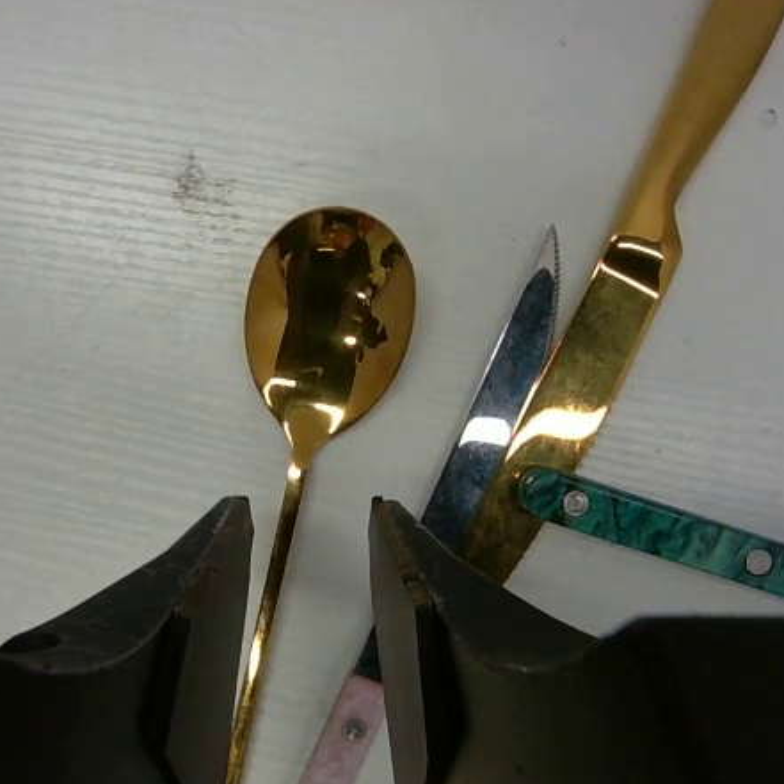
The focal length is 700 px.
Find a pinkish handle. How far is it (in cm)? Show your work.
Pixel: (340, 758)
Endpoints: (312, 757), (357, 778)
Span in the image = √((357 - 312)² + (778 - 757)²) = 50 px
Actual span ≈ 1.3 cm
Depth = focal length × actual span / span in the image = 700 × 1.3 / 50 = 18.2 cm
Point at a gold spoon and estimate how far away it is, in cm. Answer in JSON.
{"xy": [328, 322], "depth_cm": 16.2}
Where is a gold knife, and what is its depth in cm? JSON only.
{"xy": [633, 260], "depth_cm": 16.8}
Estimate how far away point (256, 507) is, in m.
0.177
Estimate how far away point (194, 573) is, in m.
0.099
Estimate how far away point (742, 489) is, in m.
0.171
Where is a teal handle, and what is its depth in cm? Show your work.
Pixel: (687, 536)
Endpoints: (694, 568), (709, 520)
Span in the image = √((709 - 694)² + (568 - 520)²) = 50 px
Actual span ≈ 1.2 cm
Depth = focal length × actual span / span in the image = 700 × 1.2 / 50 = 16.8 cm
